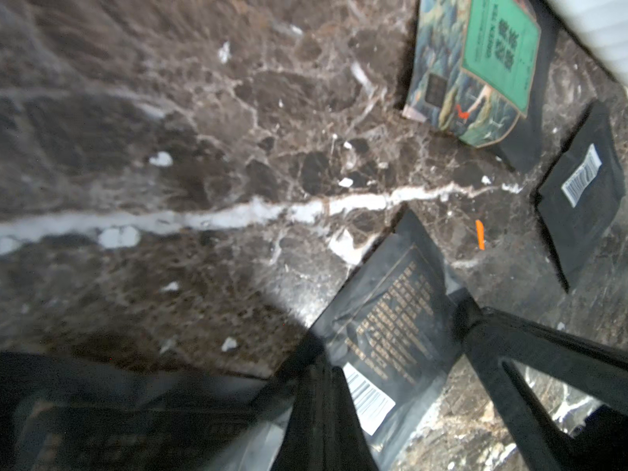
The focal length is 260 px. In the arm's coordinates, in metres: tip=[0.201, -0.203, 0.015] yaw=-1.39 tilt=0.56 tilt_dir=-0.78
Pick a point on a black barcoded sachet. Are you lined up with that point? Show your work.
Black barcoded sachet: pixel (390, 334)
Going straight down, the gripper lands at: (323, 371)
Error right in the image ~ 0.028 m
Error up in the image ~ 0.008 m
Image right, in the arm's axes = (cos(yaw), sin(yaw)) = (cos(-1.39), sin(-1.39)) = (0.180, -0.984)
Image up, in the arm's axes = (-sin(yaw), cos(yaw)) = (0.984, 0.180)
Move = error right * image right + error up * image up = 0.028 * (0.180, -0.984) + 0.008 * (0.984, 0.180) = (0.013, -0.026) m
Target = tip + move = (0.201, -0.203) + (0.013, -0.026) = (0.214, -0.229) m
Distance to move = sqrt(0.013**2 + (-0.026)**2) = 0.029 m
Lined up (within 0.02 m)? 0.029 >= 0.02, so no
